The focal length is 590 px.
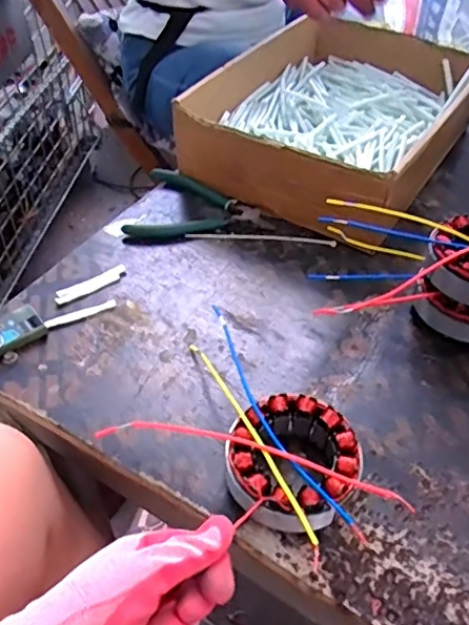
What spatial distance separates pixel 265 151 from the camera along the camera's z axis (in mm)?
557

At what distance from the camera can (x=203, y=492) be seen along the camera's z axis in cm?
39.8

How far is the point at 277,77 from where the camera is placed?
730mm

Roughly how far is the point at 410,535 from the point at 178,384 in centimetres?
19.6

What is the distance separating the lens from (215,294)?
52.7 cm

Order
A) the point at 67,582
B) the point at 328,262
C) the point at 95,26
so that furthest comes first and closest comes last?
the point at 95,26, the point at 328,262, the point at 67,582

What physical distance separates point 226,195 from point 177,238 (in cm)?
8.7

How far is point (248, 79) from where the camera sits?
68.2cm

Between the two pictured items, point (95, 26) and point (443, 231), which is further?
point (95, 26)

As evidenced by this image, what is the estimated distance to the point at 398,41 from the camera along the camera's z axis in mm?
738

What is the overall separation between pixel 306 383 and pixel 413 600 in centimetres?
16.7

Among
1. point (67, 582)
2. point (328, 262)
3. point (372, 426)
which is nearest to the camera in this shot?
point (67, 582)

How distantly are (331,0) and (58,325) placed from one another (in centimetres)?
43.8

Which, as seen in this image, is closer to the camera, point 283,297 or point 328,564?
point 328,564

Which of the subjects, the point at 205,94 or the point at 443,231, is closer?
the point at 443,231

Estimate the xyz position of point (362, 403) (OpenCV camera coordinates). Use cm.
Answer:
(9.8, 7.0, 45.0)

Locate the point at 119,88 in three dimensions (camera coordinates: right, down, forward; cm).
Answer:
(-21.9, -42.6, 110.9)

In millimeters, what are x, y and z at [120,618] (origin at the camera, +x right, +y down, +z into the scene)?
(-57, 154, 297)

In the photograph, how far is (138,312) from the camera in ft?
1.673

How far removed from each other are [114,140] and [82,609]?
1501mm

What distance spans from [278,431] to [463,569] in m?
0.144

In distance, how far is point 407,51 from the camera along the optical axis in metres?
0.733

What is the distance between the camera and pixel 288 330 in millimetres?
500
